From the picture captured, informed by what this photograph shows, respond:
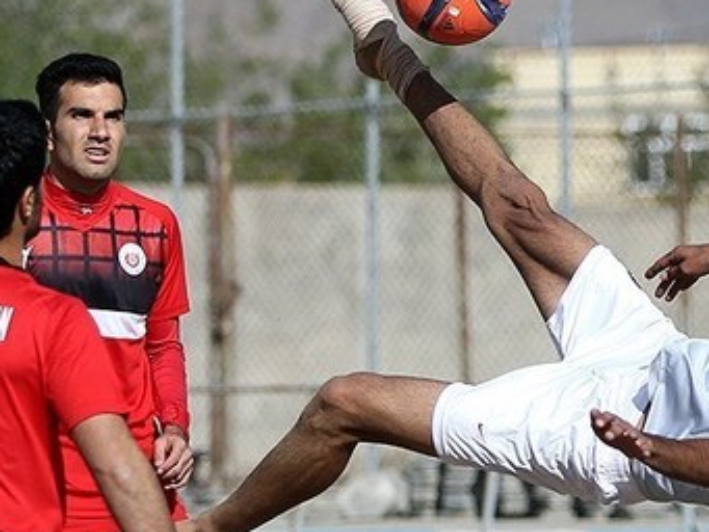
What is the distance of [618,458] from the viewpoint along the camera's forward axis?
12.5 meters

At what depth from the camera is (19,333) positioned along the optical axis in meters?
9.30

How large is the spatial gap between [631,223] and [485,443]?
22212 millimetres

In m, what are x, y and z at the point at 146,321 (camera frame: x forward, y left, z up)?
(13.71, 0.69, -0.18)

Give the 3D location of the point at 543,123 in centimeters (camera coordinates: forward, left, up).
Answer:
(6644, -305, 230)

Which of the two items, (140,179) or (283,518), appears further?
(140,179)

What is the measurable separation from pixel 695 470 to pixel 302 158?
34.2 metres

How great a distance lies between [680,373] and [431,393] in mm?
798

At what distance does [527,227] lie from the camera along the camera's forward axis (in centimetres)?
1349

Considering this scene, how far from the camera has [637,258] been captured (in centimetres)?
3415

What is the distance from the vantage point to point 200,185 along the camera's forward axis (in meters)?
40.1

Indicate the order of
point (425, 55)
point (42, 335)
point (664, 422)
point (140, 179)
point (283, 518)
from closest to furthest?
point (42, 335) < point (664, 422) < point (283, 518) < point (140, 179) < point (425, 55)

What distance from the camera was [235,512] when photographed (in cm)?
1296

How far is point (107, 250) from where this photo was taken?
13.5 m

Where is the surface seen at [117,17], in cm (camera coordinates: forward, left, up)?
(3802, 219, 229)

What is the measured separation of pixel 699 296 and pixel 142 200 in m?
21.1

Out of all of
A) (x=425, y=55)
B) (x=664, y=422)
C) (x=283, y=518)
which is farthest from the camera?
(x=425, y=55)

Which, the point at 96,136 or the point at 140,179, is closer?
the point at 96,136

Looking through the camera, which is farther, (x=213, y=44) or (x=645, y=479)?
(x=213, y=44)

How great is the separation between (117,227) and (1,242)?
4051 millimetres

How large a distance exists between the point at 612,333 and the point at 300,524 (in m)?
10.5

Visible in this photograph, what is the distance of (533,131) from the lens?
105 feet

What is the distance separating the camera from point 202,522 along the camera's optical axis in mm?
13075
